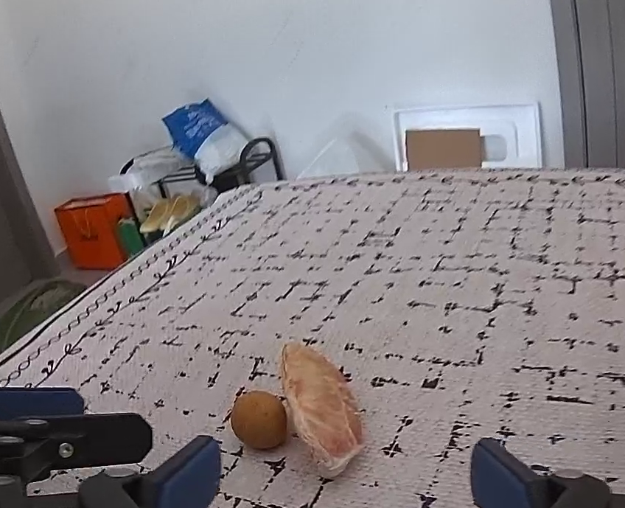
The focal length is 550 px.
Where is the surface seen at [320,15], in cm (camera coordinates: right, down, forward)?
(1.9, -78.9, 169.8)

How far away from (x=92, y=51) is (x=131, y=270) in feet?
6.777

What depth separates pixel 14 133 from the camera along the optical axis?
241.0cm

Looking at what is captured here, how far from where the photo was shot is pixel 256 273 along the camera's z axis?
15.41 inches

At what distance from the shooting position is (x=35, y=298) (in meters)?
2.437

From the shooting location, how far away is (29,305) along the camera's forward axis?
7.823 feet

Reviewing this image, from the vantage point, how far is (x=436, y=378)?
0.248 metres

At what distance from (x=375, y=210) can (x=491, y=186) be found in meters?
0.102

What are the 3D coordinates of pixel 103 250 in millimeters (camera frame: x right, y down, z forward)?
(-976, -33, 2451)

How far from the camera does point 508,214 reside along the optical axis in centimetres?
38.3

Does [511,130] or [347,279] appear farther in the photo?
[511,130]

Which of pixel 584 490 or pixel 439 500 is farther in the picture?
pixel 439 500

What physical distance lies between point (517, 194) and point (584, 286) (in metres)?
0.161

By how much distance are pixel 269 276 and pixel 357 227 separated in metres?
0.087

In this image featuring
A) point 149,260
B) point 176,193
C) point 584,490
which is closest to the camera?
point 584,490

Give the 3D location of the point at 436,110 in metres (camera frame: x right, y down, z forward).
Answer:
(0.383, -0.458, 1.665)

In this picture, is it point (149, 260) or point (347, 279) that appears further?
point (149, 260)

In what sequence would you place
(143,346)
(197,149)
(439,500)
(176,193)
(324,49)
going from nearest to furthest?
(439,500)
(143,346)
(324,49)
(197,149)
(176,193)

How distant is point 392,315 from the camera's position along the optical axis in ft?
0.966

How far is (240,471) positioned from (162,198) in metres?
1.971

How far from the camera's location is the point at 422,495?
18.9cm

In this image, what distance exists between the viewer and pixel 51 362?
34.3 cm

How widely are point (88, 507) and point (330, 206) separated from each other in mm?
418
